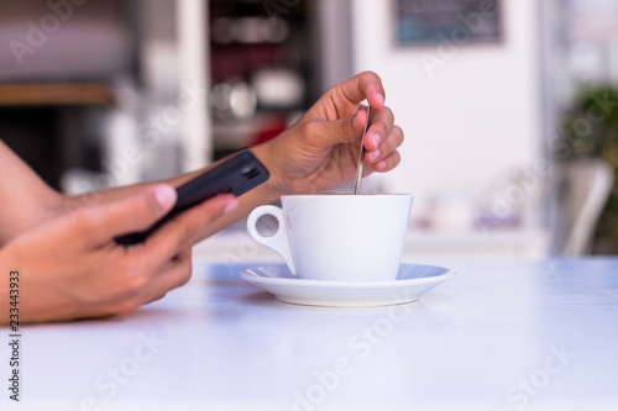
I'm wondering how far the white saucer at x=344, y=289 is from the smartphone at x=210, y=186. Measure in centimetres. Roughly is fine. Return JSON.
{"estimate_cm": 14}
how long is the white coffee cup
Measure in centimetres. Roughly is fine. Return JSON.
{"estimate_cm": 12}
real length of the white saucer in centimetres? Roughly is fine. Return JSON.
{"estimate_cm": 15}
